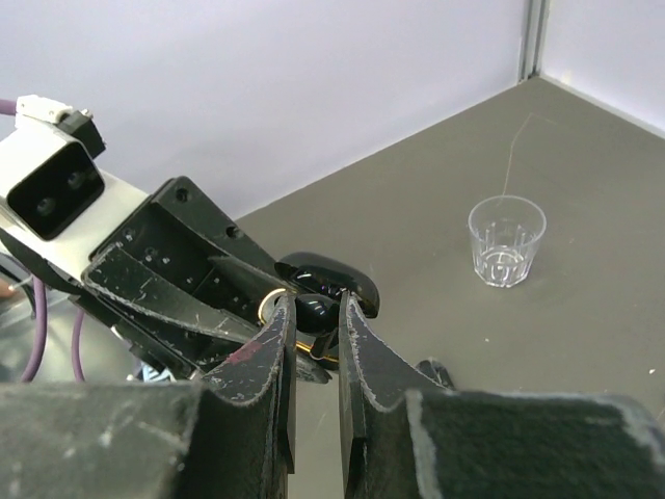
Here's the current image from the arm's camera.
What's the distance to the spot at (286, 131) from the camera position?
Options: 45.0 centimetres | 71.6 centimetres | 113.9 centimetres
71.6 centimetres
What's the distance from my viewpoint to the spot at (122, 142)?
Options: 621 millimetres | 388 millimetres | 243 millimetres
621 millimetres
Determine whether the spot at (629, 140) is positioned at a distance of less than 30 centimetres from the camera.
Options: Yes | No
No
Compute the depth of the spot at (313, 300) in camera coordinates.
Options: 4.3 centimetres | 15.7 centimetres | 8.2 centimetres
15.7 centimetres
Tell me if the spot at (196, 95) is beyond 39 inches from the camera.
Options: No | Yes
No
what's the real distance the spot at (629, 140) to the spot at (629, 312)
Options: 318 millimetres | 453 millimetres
318 millimetres
